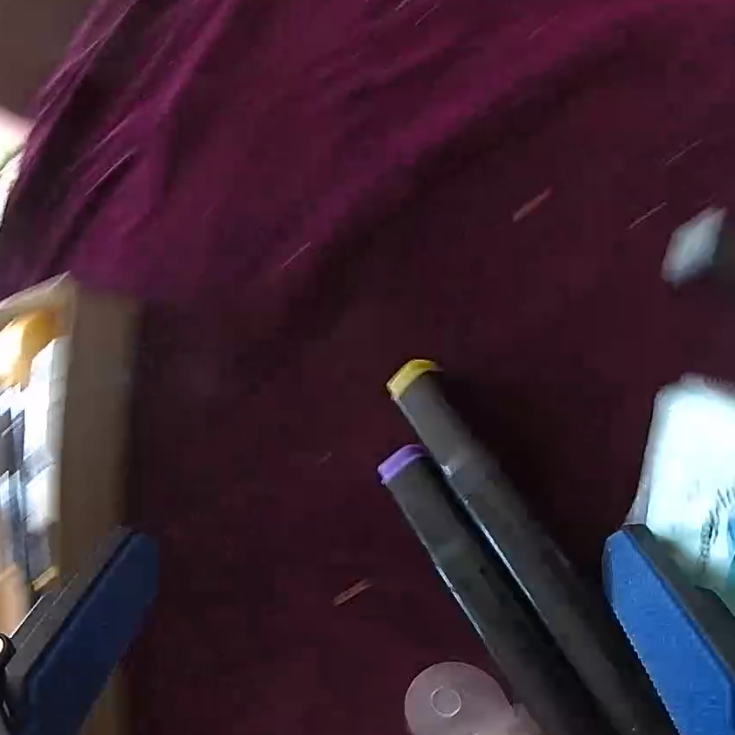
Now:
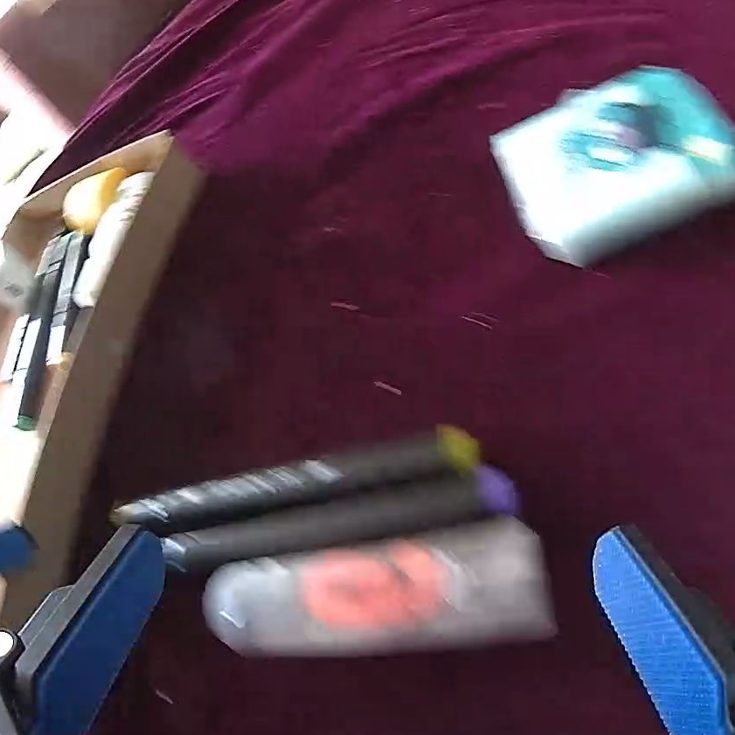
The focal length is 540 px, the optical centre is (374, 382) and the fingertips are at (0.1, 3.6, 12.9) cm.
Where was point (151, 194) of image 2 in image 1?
[75, 368]
